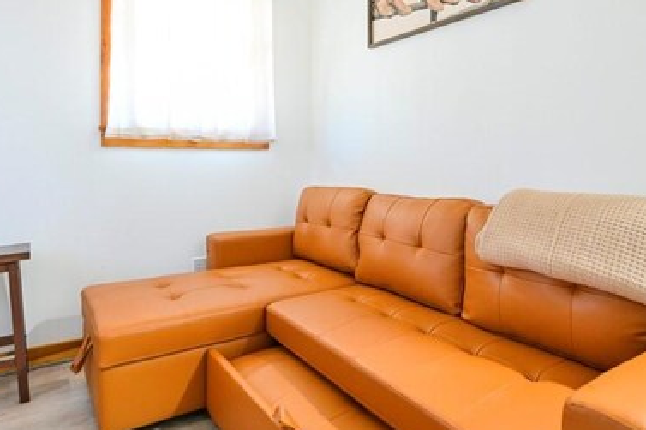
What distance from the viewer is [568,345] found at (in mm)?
1256

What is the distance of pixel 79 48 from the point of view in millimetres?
1996

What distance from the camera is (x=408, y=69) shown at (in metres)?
2.10

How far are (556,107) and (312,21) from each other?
179 cm

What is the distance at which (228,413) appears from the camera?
1.43 meters

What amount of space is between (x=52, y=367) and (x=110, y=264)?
0.53 m

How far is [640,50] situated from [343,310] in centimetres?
131

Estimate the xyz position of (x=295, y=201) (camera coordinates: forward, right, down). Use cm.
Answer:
(289, -20, -12)

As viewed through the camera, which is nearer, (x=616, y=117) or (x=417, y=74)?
(x=616, y=117)

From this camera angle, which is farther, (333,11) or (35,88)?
(333,11)

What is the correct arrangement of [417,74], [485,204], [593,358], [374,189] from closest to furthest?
[593,358], [485,204], [417,74], [374,189]

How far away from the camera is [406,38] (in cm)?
208

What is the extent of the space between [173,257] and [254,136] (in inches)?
34.2

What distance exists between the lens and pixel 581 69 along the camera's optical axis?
1.46 m

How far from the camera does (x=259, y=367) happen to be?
1.52m

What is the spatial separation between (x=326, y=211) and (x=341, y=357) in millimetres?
1084

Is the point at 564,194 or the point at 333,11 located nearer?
the point at 564,194

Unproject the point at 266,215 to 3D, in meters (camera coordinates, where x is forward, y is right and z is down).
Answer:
(2.76, -0.39, -0.02)

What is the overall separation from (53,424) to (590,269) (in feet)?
6.22

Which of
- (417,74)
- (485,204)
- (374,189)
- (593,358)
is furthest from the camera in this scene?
(374,189)

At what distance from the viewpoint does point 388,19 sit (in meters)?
2.16

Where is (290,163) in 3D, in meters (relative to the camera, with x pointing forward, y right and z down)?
(2.81, -0.23, -0.37)

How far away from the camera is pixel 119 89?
6.79 ft
